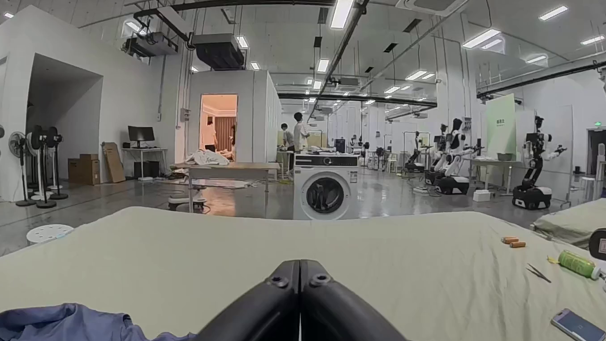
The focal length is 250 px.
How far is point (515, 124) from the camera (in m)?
3.931
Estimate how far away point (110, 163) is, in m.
4.526
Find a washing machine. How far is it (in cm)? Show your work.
Pixel: (325, 178)
Edges: (294, 185), (352, 187)
Size in the image = sqrt((352 - 294)^2 + (187 - 185)^2) = 58 px
Physical size: about 54.4 cm
Depth = focal length * physical size / size in the image = 250 * 54.4 / 58 = 234.5 cm
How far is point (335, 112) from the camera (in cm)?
843.6
